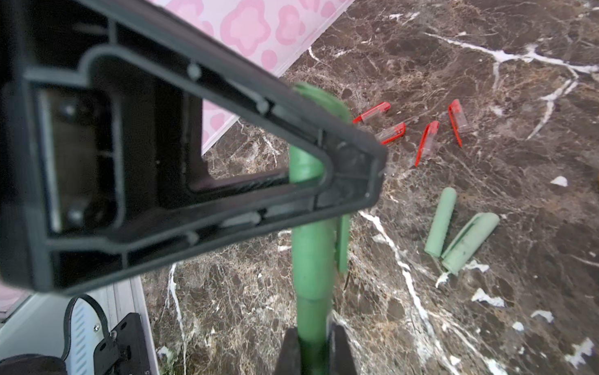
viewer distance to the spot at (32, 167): 2 inches
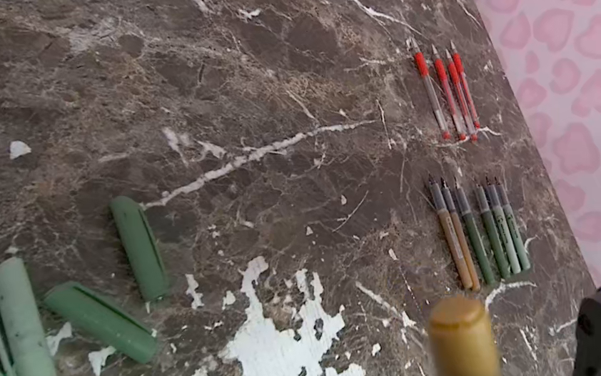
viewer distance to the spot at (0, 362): 10 inches
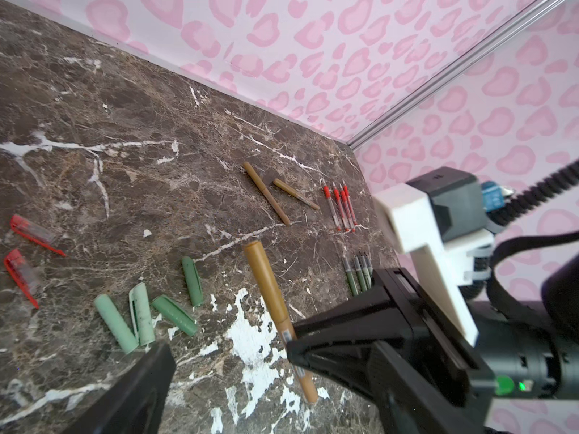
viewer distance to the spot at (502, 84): 27 inches
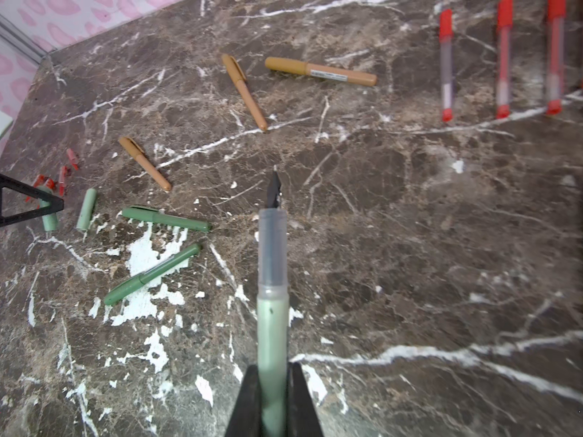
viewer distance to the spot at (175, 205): 12 inches
